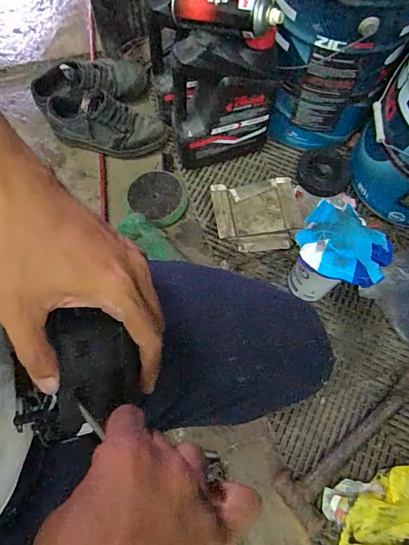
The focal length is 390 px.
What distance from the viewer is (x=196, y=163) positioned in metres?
0.894

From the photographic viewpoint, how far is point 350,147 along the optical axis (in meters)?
0.917

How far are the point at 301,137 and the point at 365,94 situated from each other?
0.510 feet

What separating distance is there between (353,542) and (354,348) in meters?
0.322

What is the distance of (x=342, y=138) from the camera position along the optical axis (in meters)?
0.887

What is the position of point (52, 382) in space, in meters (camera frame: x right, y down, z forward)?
(-0.103, 0.074, 0.261)

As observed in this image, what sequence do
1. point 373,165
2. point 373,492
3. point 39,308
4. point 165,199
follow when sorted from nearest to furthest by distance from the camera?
point 39,308 → point 373,492 → point 373,165 → point 165,199

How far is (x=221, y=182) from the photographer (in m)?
0.886

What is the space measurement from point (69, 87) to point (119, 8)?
254 millimetres

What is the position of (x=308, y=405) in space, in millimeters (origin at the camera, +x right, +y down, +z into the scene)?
(193, 247, 716)

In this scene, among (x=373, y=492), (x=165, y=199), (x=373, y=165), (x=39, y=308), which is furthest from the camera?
(x=165, y=199)

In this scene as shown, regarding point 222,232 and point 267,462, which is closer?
point 267,462

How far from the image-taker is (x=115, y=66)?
3.155ft

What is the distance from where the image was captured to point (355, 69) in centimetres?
69.8

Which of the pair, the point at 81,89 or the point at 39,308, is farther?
the point at 81,89

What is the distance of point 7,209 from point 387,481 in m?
0.703

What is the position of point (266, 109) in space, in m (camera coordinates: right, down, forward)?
(0.126, -0.331, 0.784)

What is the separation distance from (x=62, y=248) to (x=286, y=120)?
0.743m

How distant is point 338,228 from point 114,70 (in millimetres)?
717

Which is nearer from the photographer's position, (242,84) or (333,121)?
(242,84)

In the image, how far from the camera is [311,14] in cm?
64.6

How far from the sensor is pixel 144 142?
0.890 m

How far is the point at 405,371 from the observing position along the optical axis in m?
0.732
